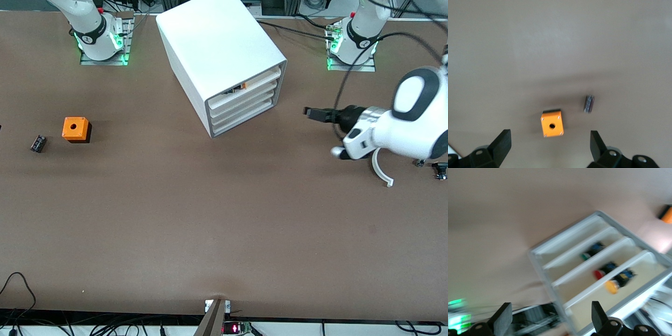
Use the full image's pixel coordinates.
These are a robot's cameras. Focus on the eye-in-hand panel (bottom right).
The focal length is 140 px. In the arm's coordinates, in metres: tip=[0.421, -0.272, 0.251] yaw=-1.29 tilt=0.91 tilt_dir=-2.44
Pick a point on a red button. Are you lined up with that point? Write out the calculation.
Red button: at (599, 273)
Going straight down, the gripper lands at: (503, 204)
Offset right in the image ~ 0.166 m
Offset up in the image ~ -0.159 m
Image right, in the arm's axes = (cos(yaw), sin(yaw)) = (cos(-1.29), sin(-1.29)) = (0.277, -0.961)
Image up, in the arm's axes = (-sin(yaw), cos(yaw)) = (0.961, 0.277)
Move = offset right * image right + offset up * image up = 0.166 * (0.277, -0.961) + (-0.159) * (0.961, 0.277) = (-0.107, -0.204) m
Goal = tip + move = (0.421, -0.272) + (-0.107, -0.204) = (0.314, -0.476) m
Length of the move = sqrt((-0.107)**2 + (-0.204)**2) = 0.230 m
Lined up (within 0.02 m)? 0.230 >= 0.02, so no
